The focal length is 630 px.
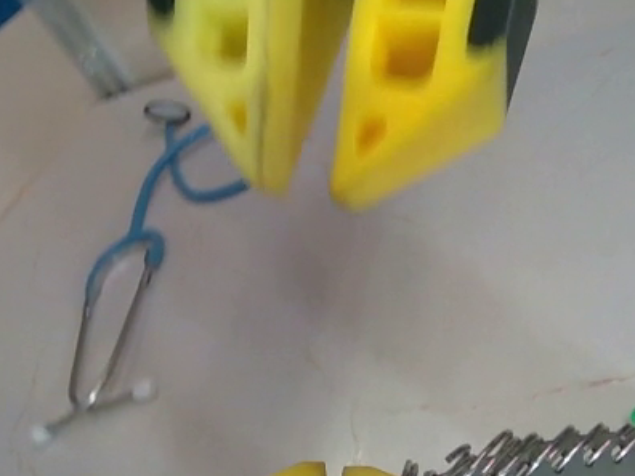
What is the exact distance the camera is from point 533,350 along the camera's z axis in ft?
0.90

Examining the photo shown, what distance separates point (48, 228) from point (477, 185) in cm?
41.9

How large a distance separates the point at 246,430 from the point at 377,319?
8.7 centimetres

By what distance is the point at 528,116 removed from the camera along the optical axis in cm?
39.5

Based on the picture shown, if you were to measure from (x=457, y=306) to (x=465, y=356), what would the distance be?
31 millimetres

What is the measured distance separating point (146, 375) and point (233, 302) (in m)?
0.07

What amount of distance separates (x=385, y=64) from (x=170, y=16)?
0.04 metres

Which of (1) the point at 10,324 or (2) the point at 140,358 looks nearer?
(2) the point at 140,358

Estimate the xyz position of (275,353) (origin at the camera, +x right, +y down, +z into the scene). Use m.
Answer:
(-0.023, 0.063, 0.344)

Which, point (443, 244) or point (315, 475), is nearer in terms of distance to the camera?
point (315, 475)

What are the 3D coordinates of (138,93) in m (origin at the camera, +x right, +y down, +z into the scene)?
(-0.214, -0.172, 0.767)

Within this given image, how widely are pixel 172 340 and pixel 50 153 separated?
1.583ft

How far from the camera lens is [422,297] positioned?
1.068ft

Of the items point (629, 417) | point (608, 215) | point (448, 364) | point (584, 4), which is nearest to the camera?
point (629, 417)

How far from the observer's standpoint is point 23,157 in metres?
0.75

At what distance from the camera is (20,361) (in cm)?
45.6

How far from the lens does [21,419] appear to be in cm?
40.5

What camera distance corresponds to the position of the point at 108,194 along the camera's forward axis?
59.4cm

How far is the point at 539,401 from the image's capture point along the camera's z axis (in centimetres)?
25.5

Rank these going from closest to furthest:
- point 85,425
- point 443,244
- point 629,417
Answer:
point 629,417 → point 443,244 → point 85,425

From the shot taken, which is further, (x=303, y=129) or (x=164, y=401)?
(x=164, y=401)

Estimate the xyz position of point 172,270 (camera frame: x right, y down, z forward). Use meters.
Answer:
(-0.103, 0.023, 0.451)

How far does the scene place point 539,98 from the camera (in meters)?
0.40
